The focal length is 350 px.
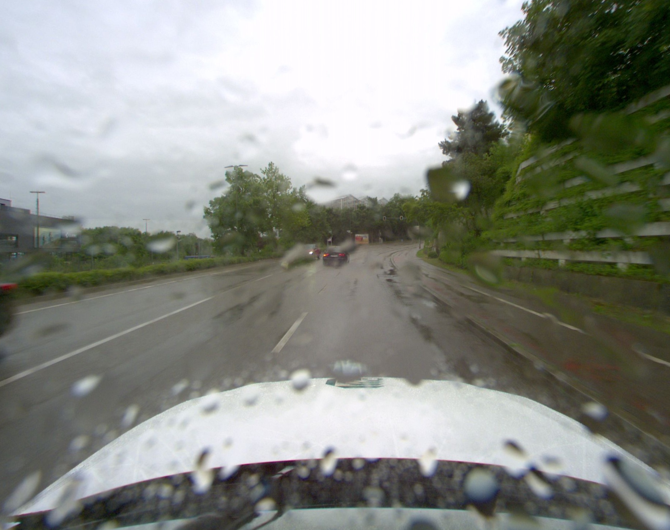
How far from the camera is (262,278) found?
52.0 ft

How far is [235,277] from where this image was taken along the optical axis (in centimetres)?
1650

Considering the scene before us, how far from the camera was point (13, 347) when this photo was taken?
16.9 ft

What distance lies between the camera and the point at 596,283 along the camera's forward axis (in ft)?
27.2

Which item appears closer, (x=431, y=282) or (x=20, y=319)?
(x=20, y=319)

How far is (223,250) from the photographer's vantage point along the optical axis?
3178 centimetres

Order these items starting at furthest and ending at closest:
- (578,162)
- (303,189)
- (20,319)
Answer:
(303,189) > (578,162) > (20,319)

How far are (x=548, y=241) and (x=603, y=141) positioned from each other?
3224mm

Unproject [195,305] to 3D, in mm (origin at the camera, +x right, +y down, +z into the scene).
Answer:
(-3486, 986, 9054)

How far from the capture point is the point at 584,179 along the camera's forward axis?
9919 millimetres

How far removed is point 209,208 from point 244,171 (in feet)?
15.9

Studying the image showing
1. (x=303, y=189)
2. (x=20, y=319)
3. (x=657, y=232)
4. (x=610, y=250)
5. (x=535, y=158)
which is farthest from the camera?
(x=303, y=189)

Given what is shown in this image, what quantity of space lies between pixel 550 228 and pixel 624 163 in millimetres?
2496

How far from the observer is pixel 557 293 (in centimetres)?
920

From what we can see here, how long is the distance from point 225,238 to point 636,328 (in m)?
29.8

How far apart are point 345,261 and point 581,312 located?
17.8 meters

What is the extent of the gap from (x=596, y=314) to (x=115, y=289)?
1367cm

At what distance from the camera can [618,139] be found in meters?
8.79

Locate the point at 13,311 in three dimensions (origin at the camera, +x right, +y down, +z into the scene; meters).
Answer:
(-4.57, 0.64, 5.25)

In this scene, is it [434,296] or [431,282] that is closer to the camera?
[434,296]

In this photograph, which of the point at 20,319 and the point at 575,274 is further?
the point at 575,274

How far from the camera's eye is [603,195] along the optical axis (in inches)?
347

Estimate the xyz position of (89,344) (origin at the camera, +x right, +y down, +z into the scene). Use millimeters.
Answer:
(-3720, 1178, 5588)
